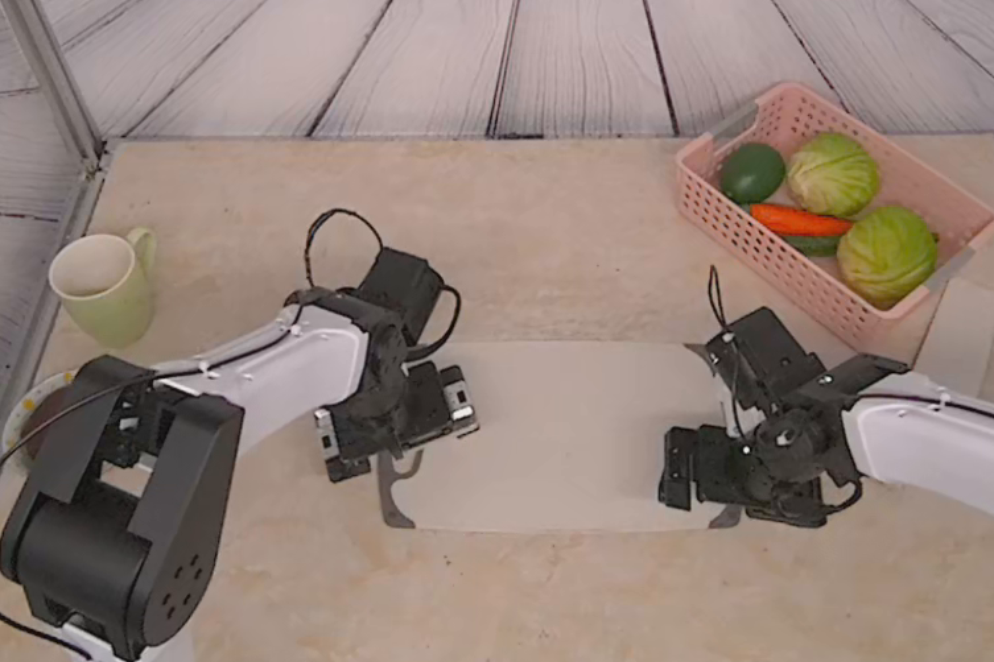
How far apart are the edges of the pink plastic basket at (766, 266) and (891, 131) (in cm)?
23.2
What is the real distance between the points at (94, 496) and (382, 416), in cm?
32.2
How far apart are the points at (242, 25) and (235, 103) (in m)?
0.121
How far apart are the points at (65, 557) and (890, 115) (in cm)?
107.1
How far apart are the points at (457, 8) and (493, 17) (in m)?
0.042
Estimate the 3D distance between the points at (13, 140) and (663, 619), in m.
0.846
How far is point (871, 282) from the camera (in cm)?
103.3
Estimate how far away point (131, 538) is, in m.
0.499
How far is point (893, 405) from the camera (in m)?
0.629
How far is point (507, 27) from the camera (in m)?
1.147
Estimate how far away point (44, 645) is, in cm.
51.8
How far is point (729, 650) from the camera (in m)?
0.847
